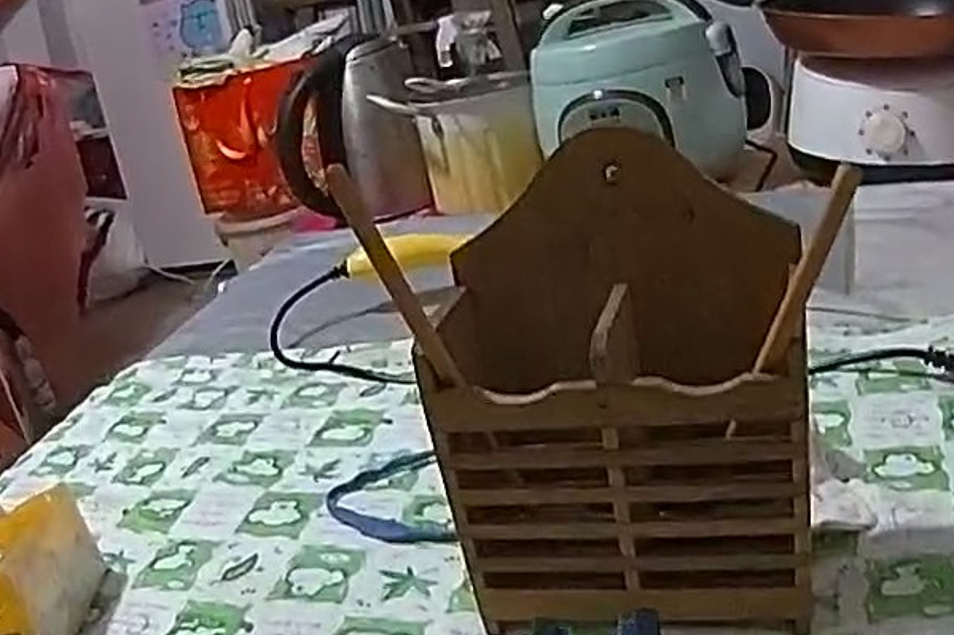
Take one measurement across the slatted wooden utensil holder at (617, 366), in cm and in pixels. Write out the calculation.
Actual span ≈ 19.8 cm
Edge pixels: (601, 620), (644, 134)
Apparent span = sqrt((644 - 601)^2 + (620 - 134)^2) = 488 px
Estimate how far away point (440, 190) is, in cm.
109.6
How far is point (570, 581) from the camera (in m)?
0.40
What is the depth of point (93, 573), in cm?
47.5
